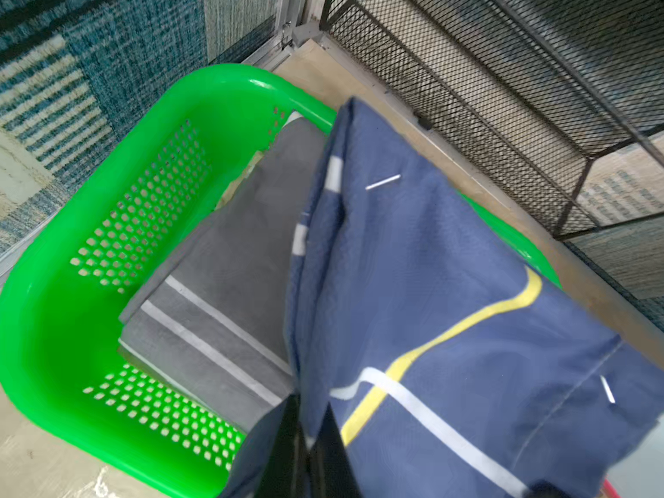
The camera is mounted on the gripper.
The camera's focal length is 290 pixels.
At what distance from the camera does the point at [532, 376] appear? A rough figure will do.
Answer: About 15 cm.
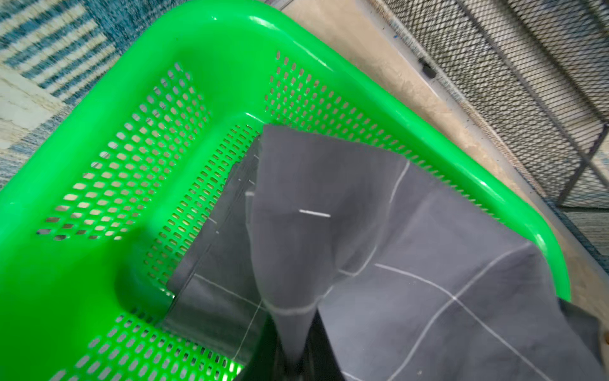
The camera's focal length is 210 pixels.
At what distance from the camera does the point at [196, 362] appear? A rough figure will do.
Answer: About 17 cm.
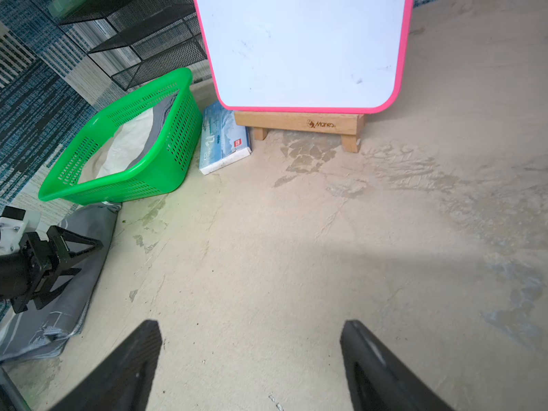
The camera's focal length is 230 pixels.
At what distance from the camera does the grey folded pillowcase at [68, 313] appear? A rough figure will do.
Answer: About 34 cm.
